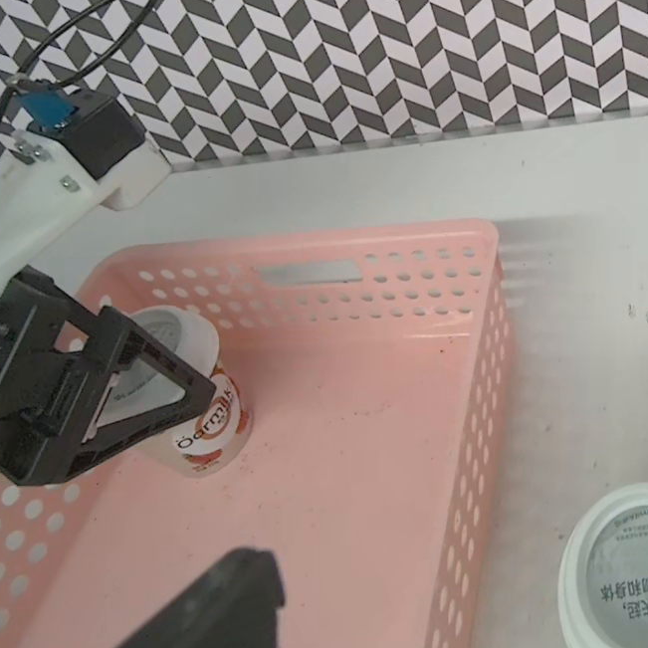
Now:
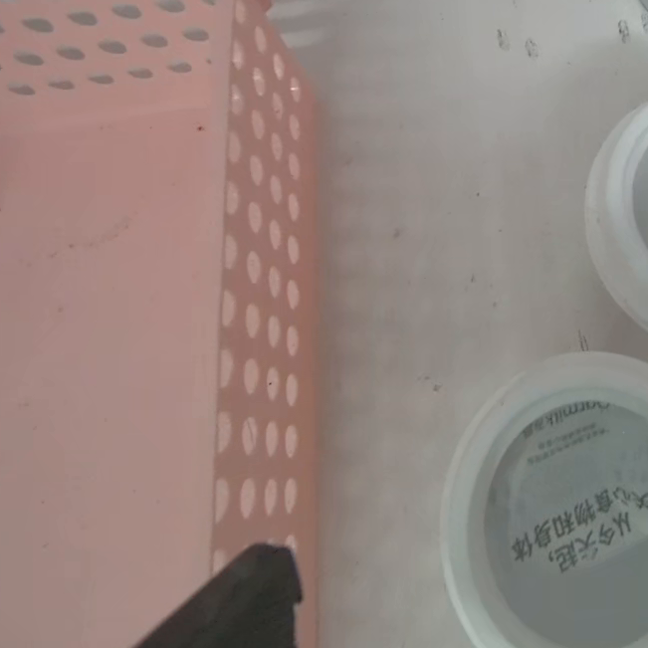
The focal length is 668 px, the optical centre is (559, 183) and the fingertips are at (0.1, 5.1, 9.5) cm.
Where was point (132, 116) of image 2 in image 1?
[404, 340]
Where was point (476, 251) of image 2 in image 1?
[600, 446]
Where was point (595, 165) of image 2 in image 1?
out of view
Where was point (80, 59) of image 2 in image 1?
[392, 301]
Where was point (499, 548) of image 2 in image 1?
[593, 587]
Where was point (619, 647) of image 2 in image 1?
out of view
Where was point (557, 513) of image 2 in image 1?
[631, 579]
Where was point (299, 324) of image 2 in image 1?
[485, 476]
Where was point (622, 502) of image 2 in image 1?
out of view
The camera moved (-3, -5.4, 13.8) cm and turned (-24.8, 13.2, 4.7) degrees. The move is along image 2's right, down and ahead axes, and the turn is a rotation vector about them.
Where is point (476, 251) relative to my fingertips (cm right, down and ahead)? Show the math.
Match in image 1: (600, 446)
Lens distortion: small, but non-square pixels can throw off triangulation
Depth ≈ 25.1 cm
Right of the camera ≈ -3.2 cm
Down from the camera ≈ 2.4 cm
From the fingertips = (right, down, depth) - fingertips = (-3.2, 2.4, 25.1) - (0.1, 5.1, 9.5) = (-3.3, -2.7, 15.6) cm
Is that point where the fingertips would close? no
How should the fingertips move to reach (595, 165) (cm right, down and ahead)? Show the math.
Match in image 1: out of view, so can't triangulate
Depth ≈ 19.4 cm
Right of the camera = (x - centre x) * depth / focal length = (595 - 559) * 19.4 / 668 = 1.0 cm
Down from the camera = (y - centre y) * depth / focal length = (165 - 183) * 19.4 / 668 = -0.5 cm
From the fingertips = (right, down, depth) - fingertips = (1.0, -0.5, 19.4) - (0.1, 5.1, 9.5) = (0.9, -5.6, 9.9) cm
Is that point where the fingertips would close? no
